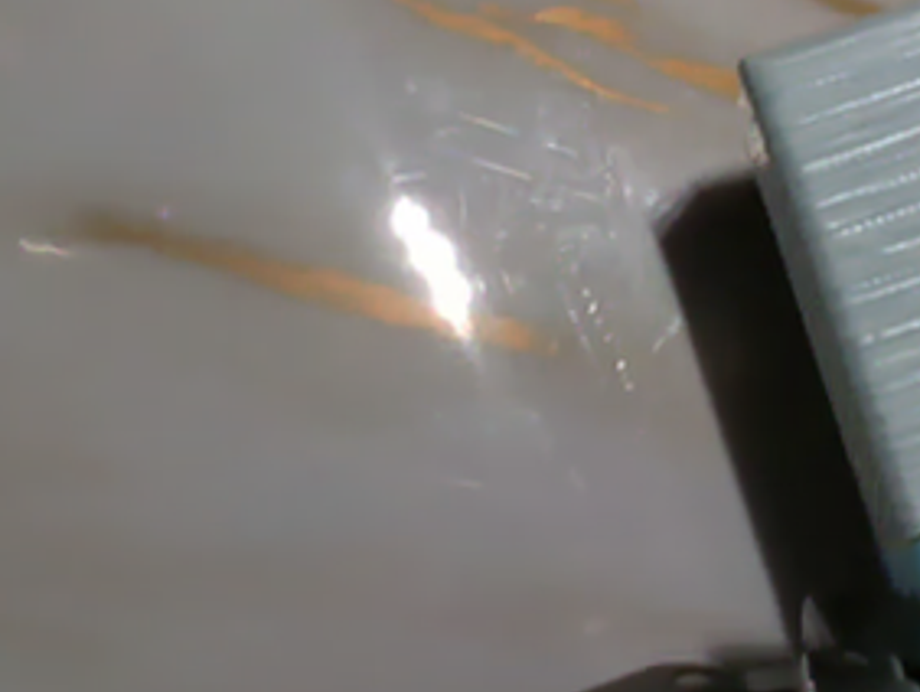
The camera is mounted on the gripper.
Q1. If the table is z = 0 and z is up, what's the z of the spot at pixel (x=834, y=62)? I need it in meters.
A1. 0.073 meters.

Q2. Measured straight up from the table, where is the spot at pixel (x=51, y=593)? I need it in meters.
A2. 0.000 meters.

